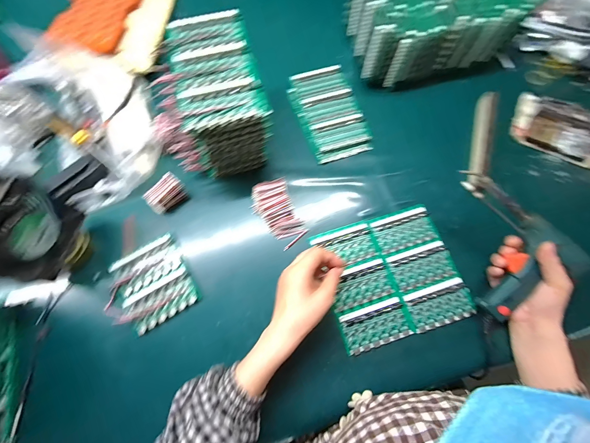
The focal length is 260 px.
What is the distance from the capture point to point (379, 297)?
0.404 m

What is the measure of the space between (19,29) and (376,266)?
3.132 feet

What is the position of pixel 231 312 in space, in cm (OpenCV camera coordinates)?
(-9.7, 14.0, 39.9)

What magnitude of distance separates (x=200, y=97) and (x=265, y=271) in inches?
10.62

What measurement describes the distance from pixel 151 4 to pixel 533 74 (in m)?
0.830

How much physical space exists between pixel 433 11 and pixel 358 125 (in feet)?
0.770

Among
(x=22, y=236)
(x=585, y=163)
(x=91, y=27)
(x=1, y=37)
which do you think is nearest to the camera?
(x=22, y=236)

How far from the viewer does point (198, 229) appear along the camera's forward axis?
451 mm

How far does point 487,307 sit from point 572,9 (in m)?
0.684

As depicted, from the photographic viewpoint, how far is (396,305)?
40.0 centimetres

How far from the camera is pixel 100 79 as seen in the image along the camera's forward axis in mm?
486

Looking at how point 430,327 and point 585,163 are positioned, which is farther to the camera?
point 585,163

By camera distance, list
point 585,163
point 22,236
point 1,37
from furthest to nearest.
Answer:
point 1,37 > point 585,163 > point 22,236

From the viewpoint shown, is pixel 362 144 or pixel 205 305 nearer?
pixel 205 305

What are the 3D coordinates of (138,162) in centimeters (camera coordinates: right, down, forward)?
(-28.1, -10.5, 46.6)

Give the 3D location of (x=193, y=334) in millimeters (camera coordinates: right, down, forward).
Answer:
(-152, 171, 393)

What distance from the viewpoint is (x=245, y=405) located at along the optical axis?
0.964ft

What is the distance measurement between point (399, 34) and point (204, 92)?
353 mm

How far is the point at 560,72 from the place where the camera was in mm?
532

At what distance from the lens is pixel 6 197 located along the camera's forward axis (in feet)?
1.018

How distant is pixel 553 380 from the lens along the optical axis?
1.105 ft

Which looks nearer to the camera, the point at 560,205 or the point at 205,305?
the point at 205,305

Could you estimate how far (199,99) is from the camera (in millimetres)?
349
